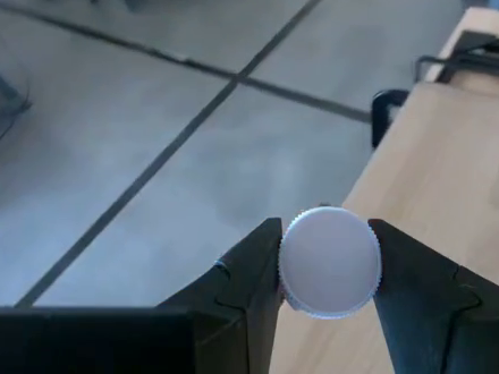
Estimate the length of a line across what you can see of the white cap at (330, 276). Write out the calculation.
Real span: about 2.6 cm
Endpoints: (330, 206), (330, 317)
Span in pixels = 317 - 206 = 111 px
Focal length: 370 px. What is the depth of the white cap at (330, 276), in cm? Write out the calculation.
Distance from the camera = focal length * real span / span in pixels = 370 * 2.6 / 111 = 8.7 cm
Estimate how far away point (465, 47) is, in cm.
65.1
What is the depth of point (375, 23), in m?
2.214
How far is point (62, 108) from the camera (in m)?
2.319
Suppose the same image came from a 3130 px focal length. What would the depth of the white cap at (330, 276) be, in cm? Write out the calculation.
Distance from the camera = focal length * real span / span in pixels = 3130 * 2.6 / 111 = 73.3 cm
